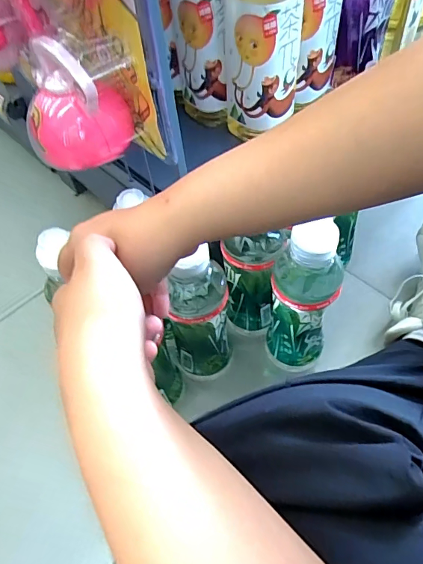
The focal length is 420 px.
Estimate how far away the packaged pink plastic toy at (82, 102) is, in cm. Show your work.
Opposite edges: (61, 29), (61, 171)
Physical size ~ 11.5 cm
Size in pixels = 171 - 29 = 142 px
Distance = focal length * physical size / size in pixels = 420 * 11.5 / 142 = 34.0 cm
